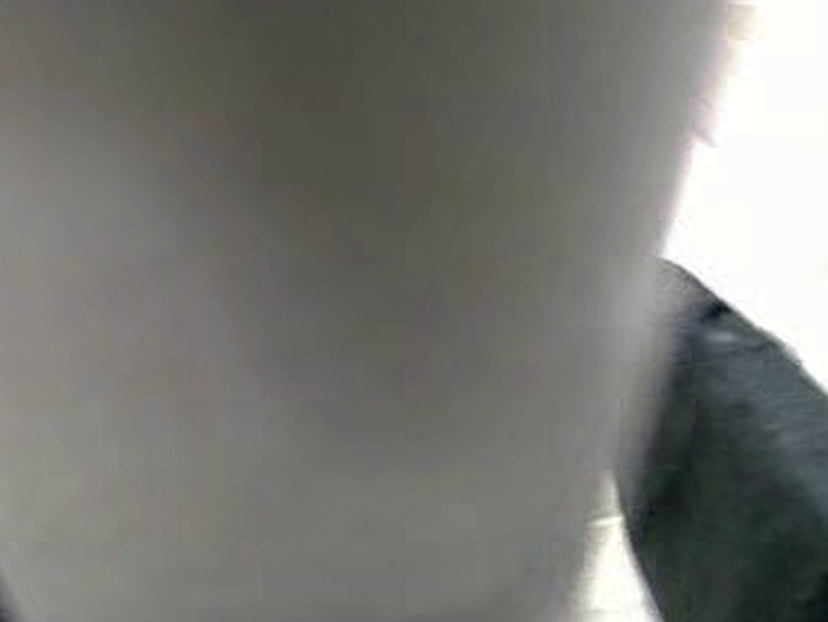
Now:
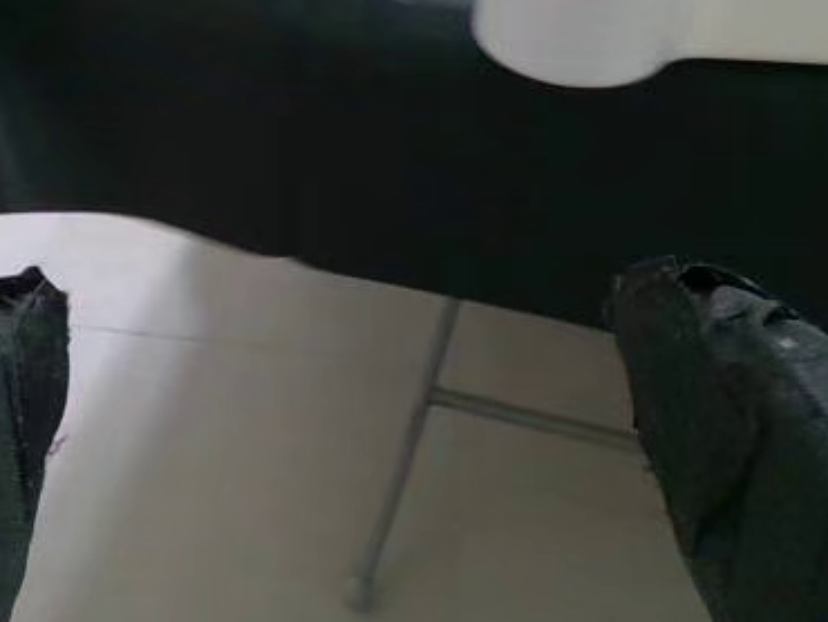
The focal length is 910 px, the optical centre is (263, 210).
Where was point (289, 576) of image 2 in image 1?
out of view
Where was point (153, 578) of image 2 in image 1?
out of view
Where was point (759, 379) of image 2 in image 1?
on the gripper
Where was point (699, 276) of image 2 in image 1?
on the gripper
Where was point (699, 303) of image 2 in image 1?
on the gripper
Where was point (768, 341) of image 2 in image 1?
on the gripper
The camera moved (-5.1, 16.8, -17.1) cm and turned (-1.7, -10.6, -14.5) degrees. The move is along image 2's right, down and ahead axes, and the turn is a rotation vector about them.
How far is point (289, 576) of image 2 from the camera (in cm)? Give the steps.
In image 1: out of view, so can't triangulate
Depth ≈ 86.7 cm
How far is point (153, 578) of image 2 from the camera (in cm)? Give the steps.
In image 1: out of view, so can't triangulate
Depth ≈ 86.3 cm
